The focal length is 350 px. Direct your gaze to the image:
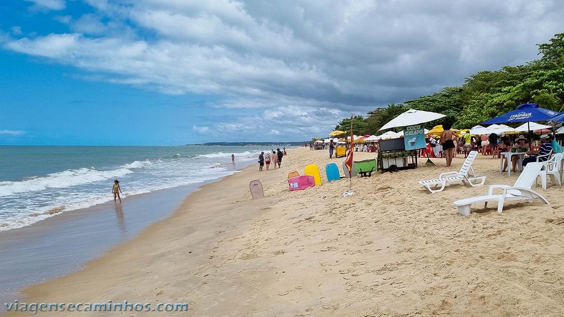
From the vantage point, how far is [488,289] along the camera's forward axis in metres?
3.07

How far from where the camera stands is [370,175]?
11.9 meters

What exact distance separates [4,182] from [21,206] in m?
11.7

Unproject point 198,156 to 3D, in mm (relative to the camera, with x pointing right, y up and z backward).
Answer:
(-14387, 266, -60875)

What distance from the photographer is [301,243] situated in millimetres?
5527

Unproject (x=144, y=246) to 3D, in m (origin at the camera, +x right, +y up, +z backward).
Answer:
(-2.87, -1.83, -7.36)

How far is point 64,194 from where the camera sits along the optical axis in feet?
54.1

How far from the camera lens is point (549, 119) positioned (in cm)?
795

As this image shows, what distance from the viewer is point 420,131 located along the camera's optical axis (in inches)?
454

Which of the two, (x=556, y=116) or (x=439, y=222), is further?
(x=556, y=116)

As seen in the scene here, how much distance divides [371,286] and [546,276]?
4.92ft

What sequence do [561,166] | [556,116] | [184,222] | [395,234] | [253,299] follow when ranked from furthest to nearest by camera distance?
1. [184,222]
2. [556,116]
3. [561,166]
4. [395,234]
5. [253,299]

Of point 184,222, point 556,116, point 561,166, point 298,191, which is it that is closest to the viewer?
point 561,166

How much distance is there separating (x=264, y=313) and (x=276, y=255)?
171cm

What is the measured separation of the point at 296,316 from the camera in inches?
129

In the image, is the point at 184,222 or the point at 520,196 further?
the point at 184,222

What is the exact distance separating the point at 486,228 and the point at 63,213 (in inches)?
492

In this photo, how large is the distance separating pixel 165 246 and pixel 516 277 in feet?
19.6

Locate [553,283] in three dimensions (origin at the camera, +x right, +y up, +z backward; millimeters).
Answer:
(2265, -1043, -2951)

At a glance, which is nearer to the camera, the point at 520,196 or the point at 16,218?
the point at 520,196

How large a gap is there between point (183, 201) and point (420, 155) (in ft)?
45.5

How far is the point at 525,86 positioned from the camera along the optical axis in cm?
1816

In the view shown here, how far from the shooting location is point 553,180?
6.66m
